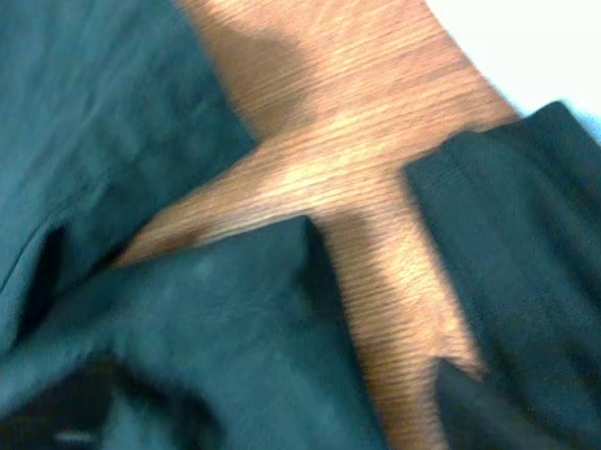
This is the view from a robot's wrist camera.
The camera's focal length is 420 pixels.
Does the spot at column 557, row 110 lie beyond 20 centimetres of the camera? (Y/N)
N
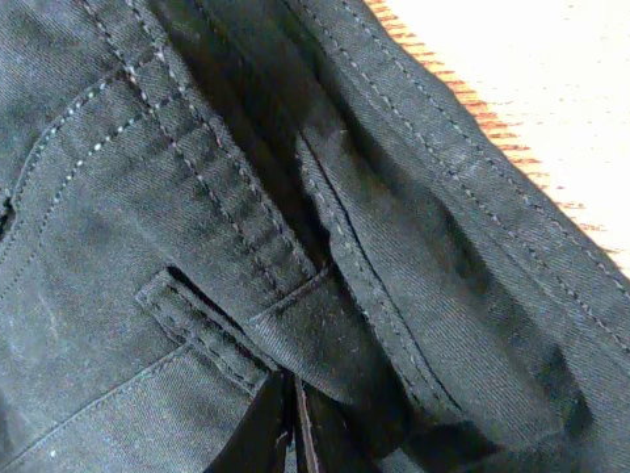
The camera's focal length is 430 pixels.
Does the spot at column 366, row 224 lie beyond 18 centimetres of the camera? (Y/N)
N
